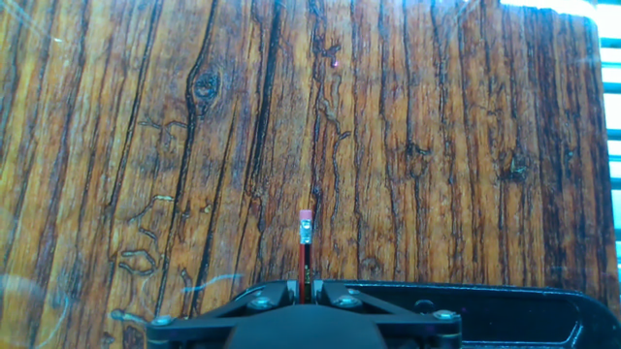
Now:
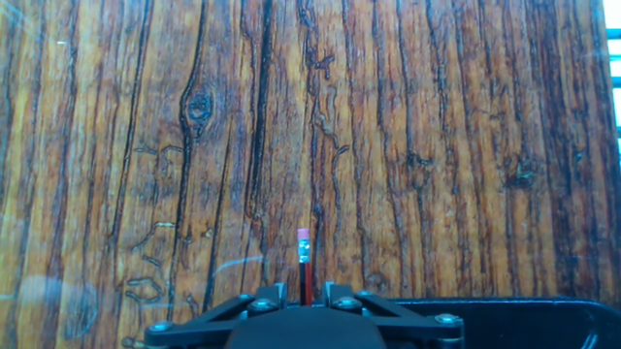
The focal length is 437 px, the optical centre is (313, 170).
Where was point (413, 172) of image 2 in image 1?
[412, 160]
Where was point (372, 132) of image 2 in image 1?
[373, 120]
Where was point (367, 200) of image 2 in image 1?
[365, 185]
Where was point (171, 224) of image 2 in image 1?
[170, 198]
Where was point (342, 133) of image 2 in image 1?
[344, 119]
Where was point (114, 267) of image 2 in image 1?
[109, 237]
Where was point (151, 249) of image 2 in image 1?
[149, 222]
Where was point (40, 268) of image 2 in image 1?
[33, 234]
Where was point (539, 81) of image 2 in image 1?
[535, 82]
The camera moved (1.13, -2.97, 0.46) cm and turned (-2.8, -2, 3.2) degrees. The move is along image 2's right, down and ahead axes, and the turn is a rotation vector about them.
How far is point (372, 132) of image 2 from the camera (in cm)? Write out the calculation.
In image 1: (373, 120)
Lens distortion: small
Without the rotation = (373, 120) rotated by (2.8, 2, -3.2) degrees = (386, 94)
Parallax in y = 94 - 132 = -38 px
Pixels from centre = 94 - 170 = -76 px
Depth = (focal length × move down - pixels from centre × move ahead) / parallax = (437 × (-2.97) - (-76) × 0.46) / (-38) = (-1297.89 - (-34.96)) / (-38) = -1262.93 / (-38) = 33.2 cm
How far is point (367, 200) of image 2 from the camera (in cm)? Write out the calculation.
In image 1: (365, 185)
Lens distortion: small
Without the rotation = (365, 185) rotated by (2.8, 2, -3.2) degrees = (381, 160)
Parallax in y = 160 - 200 = -40 px
Pixels from centre = 160 - 170 = -10 px
Depth = (focal length × move down - pixels from centre × move ahead) / parallax = (437 × (-2.97) - (-10) × 0.46) / (-40) = (-1297.89 - (-4.6)) / (-40) = -1293.29 / (-40) = 32.3 cm
